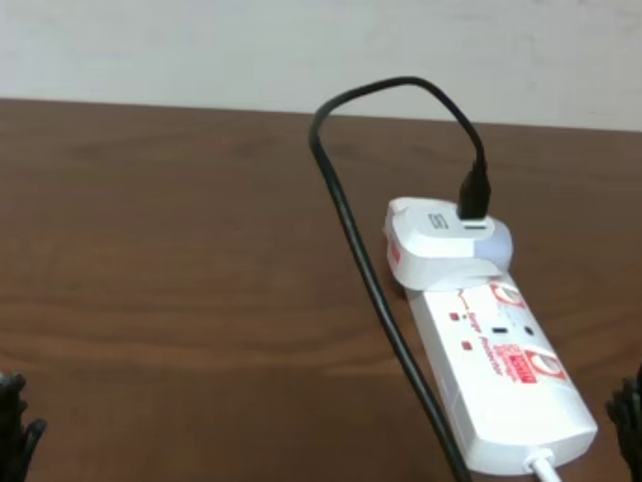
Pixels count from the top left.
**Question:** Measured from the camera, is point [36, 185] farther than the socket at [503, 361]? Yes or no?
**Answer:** yes

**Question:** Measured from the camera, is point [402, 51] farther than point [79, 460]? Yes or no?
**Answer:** yes

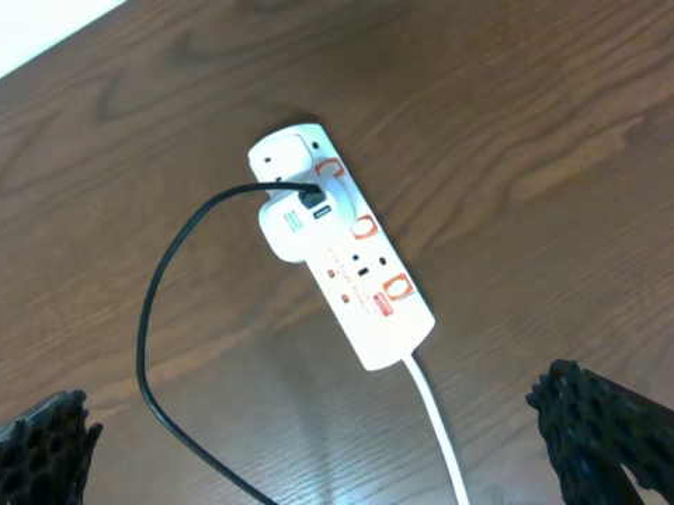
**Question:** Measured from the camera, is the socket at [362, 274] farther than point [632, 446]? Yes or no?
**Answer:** yes

